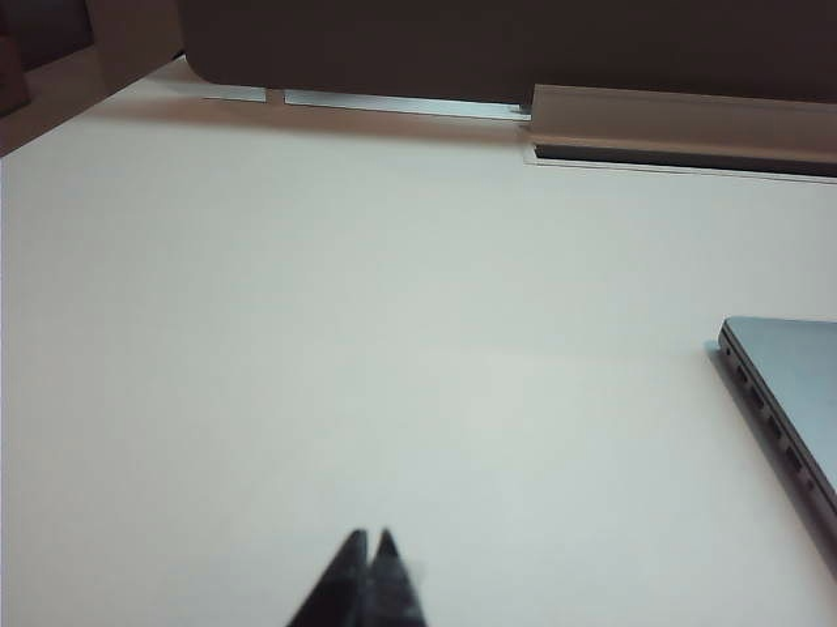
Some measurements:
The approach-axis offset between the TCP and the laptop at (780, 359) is 0.212 meters.
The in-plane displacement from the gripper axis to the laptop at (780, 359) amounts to 0.199 meters right and 0.101 meters down.
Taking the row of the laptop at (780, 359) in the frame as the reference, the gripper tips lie below it.
